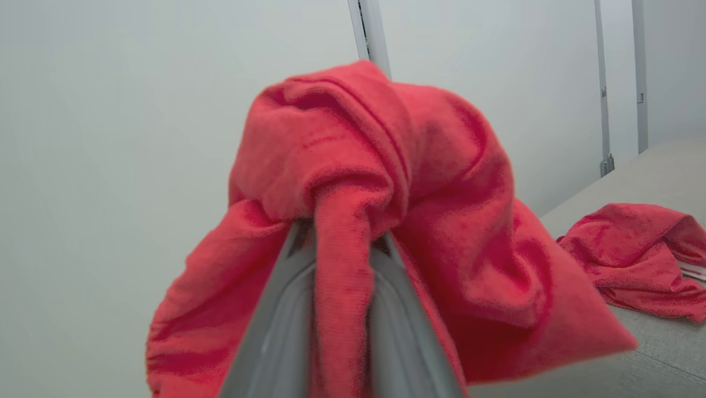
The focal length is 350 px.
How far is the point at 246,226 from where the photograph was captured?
0.313ft

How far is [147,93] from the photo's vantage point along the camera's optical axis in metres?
0.516

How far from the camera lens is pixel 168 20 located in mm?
516

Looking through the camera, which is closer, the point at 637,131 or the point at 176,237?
the point at 176,237

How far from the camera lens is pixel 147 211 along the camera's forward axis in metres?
0.543

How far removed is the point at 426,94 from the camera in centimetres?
8.9

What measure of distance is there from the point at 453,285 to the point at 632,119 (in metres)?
1.469

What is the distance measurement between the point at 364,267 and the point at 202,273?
5.8 centimetres

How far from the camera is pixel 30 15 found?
423 millimetres

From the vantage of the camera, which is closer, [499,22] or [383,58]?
[383,58]

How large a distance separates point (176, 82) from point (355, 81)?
22.12 inches

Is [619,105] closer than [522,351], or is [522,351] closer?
[522,351]

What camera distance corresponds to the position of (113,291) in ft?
1.751

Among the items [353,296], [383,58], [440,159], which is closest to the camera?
[353,296]

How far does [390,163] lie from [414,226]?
28 mm

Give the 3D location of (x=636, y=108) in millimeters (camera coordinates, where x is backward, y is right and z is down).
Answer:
(-1145, 966, -307)

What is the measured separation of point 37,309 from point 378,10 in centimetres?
80.5

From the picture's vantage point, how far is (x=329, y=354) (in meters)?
0.066

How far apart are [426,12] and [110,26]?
0.650 m

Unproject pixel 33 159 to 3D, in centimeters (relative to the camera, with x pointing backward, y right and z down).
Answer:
(-45.3, -44.2, -5.4)

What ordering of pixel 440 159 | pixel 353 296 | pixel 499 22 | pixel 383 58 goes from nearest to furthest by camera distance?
1. pixel 353 296
2. pixel 440 159
3. pixel 383 58
4. pixel 499 22

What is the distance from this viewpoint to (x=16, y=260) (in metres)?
0.459

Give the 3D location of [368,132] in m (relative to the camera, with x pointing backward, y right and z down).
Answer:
(-0.074, 0.003, -0.014)
